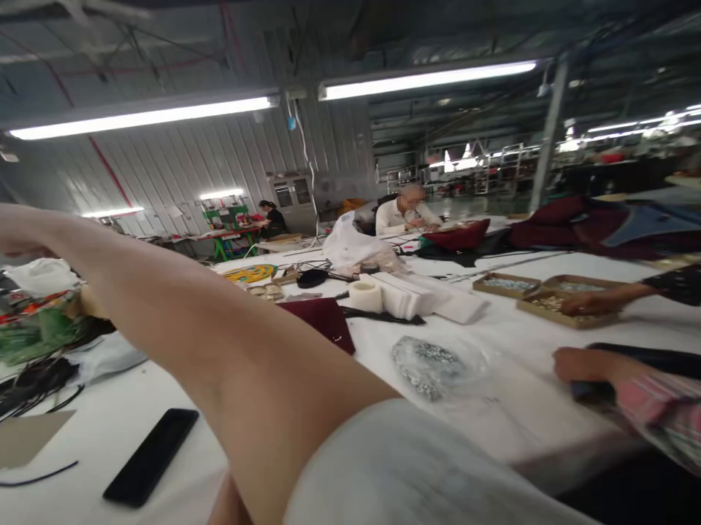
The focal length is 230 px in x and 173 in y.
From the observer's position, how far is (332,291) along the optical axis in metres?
1.005

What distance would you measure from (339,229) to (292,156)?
13.637ft

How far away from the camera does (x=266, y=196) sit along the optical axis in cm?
418.5

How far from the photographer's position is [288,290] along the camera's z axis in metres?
1.026

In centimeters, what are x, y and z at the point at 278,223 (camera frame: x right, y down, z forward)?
(-131.0, -94.9, 396.7)

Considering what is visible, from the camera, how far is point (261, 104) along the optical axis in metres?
0.970

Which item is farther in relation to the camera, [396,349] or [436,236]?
[436,236]

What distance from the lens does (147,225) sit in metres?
4.050

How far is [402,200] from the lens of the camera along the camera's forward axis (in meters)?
1.836

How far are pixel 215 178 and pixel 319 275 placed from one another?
14.303ft

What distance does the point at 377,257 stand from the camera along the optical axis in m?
1.026

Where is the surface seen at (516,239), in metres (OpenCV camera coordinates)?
(0.815, -0.157, 1.424)

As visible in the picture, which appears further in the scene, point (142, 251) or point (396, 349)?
point (396, 349)

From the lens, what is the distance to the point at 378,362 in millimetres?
580

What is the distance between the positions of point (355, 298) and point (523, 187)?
8991 mm

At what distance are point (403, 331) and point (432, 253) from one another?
776 millimetres

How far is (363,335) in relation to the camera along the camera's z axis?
0.683 meters

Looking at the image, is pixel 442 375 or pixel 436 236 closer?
pixel 442 375

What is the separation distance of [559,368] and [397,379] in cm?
30.5

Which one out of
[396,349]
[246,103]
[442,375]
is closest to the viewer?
[442,375]

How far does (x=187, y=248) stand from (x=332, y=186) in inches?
140.84

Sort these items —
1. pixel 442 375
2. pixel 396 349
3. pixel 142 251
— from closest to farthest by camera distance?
1. pixel 142 251
2. pixel 442 375
3. pixel 396 349

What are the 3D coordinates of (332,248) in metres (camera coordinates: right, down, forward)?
(-0.078, -0.075, 0.936)
